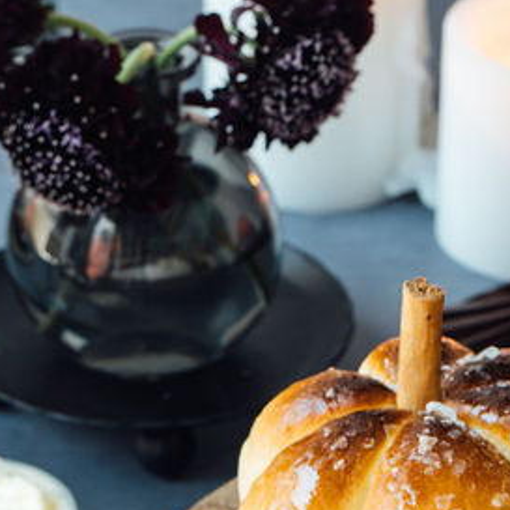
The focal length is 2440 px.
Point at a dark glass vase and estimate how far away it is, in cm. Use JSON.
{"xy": [152, 268], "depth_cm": 75.3}
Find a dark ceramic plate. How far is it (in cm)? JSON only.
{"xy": [154, 400], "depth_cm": 77.5}
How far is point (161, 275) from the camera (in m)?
0.756
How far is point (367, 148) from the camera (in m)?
0.916
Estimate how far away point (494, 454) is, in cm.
63.9
